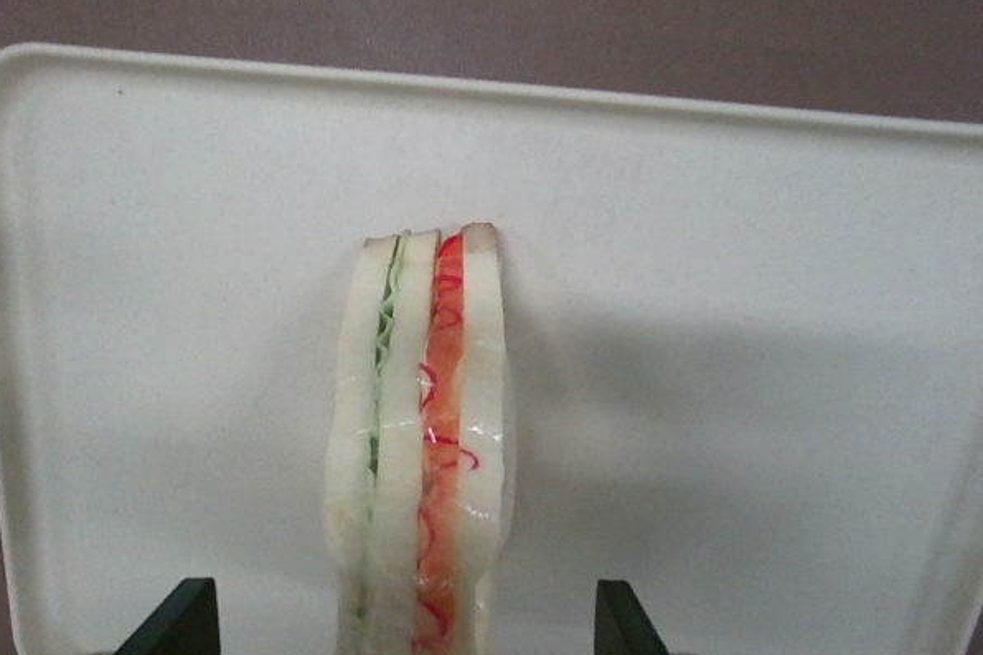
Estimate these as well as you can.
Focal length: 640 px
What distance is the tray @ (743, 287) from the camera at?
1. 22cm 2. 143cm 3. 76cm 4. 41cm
1
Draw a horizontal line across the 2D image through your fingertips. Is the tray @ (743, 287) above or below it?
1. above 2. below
1
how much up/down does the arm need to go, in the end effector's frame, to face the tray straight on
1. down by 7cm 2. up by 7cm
2
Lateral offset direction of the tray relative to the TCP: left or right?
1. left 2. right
2
